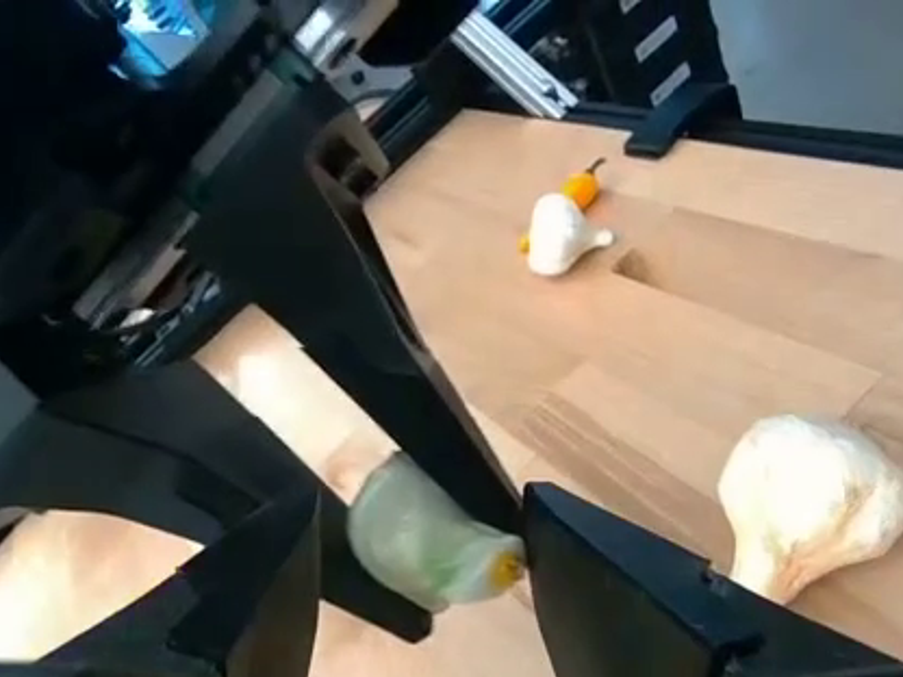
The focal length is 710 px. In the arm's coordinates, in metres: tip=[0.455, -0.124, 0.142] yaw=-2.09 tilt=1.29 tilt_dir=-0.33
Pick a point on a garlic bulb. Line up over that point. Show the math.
Garlic bulb: at (817, 495)
Going straight down, the gripper lands: below the image
Gap right in the image ≈ 0.061 m
Gap up in the image ≈ 0.051 m
Image right, in the arm's axes = (cos(yaw), sin(yaw)) = (cos(-2.09), sin(-2.09)) = (-0.496, -0.868)
Image up, in the arm's axes = (-sin(yaw), cos(yaw)) = (0.868, -0.496)
Move = gap right · image right + gap up · image up = 0.061 · (-0.496, -0.868) + 0.051 · (0.868, -0.496) = (0.014, -0.078) m
Target = tip + move = (0.455, -0.124) + (0.014, -0.078) = (0.469, -0.202) m
Distance to move = √(0.014² + (-0.078)²) = 0.079 m
Lined up already (within 0.02 m)? 0.079 ≥ 0.02, so no
